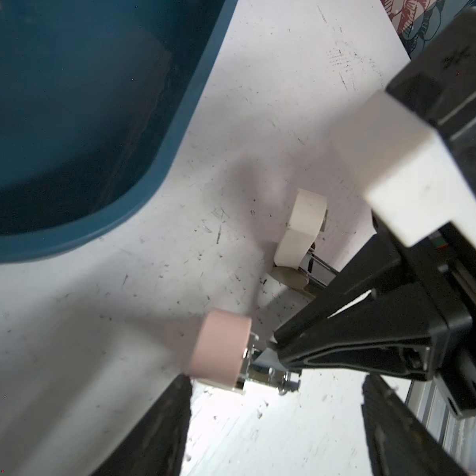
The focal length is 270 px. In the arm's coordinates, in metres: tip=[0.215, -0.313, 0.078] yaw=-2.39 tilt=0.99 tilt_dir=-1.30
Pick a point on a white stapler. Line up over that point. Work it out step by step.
White stapler: at (303, 224)
Going straight down, the gripper lands at: (202, 372)
Offset right in the picture ≈ 0.018 m
Offset up in the picture ≈ 0.063 m
Picture right, in the arm's axes = (cos(yaw), sin(yaw)) = (cos(-2.39), sin(-2.39)) = (-0.731, -0.683)
Picture up, in the arm's axes = (-sin(yaw), cos(yaw)) = (0.683, -0.731)
Move = offset right · picture right + offset up · picture up = 0.018 · (-0.731, -0.683) + 0.063 · (0.683, -0.731) = (0.030, -0.058) m
Target = tip + move = (0.215, -0.313) + (0.030, -0.058) = (0.245, -0.371) m
Distance to move = √(0.030² + (-0.058)²) = 0.065 m
Lined up to begin with (within 0.02 m)? 0.065 ≥ 0.02, so no
